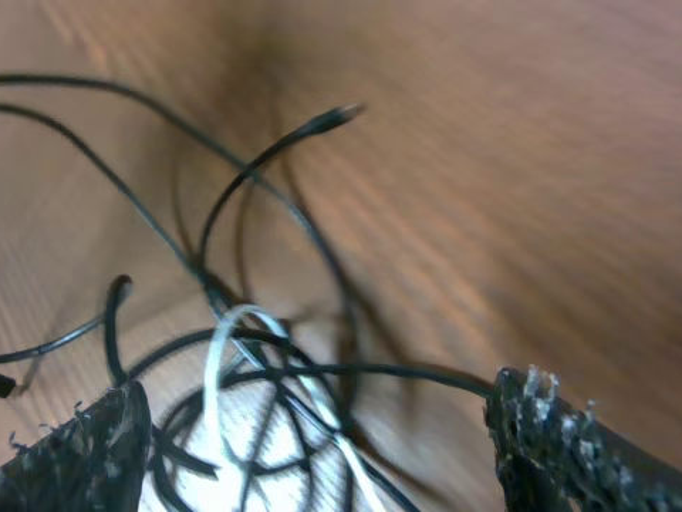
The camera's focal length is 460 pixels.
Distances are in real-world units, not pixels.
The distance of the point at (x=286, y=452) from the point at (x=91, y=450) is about 6.2in.
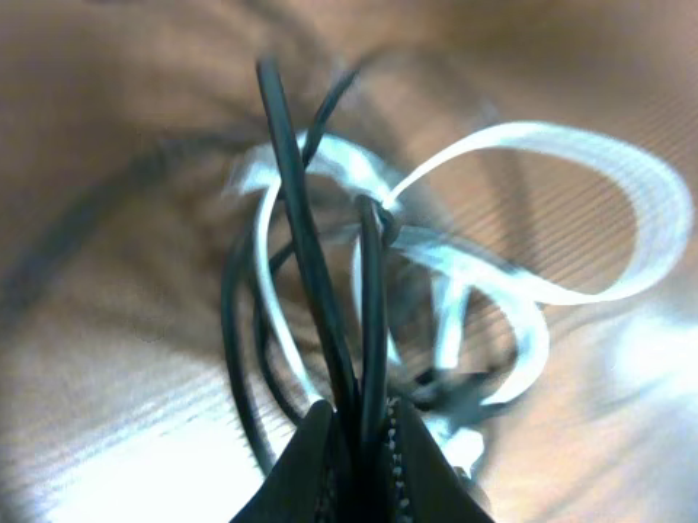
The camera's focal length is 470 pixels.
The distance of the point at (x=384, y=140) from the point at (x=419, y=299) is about 2.6in.
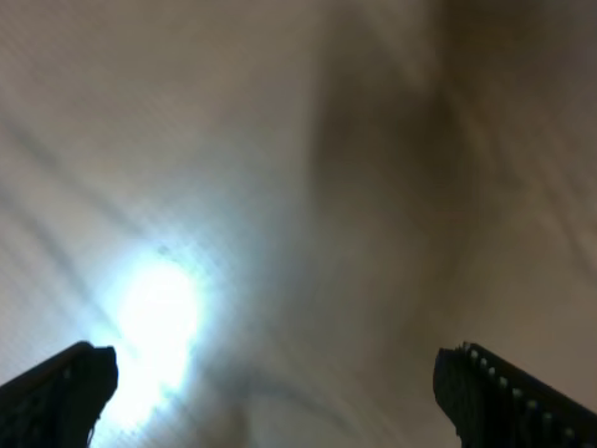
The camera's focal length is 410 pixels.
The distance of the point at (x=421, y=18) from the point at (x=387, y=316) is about 7.3in.
